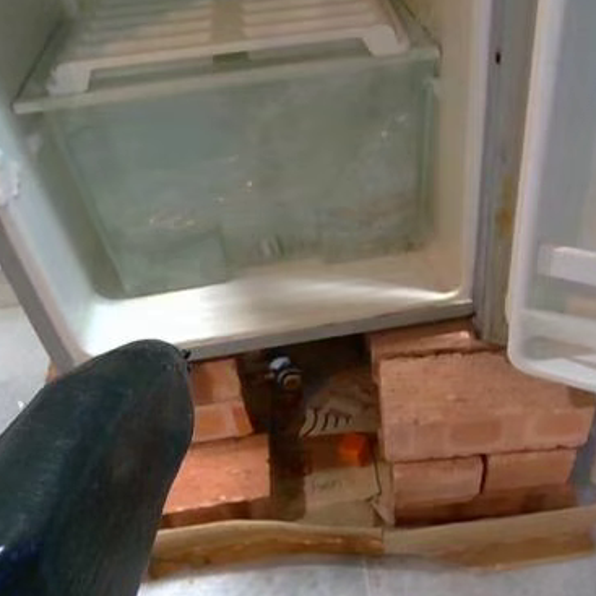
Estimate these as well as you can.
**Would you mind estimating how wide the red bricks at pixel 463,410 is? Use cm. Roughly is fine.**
11 centimeters

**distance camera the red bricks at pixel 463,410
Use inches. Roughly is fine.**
25 inches

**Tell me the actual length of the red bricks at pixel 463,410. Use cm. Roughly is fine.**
20 centimeters

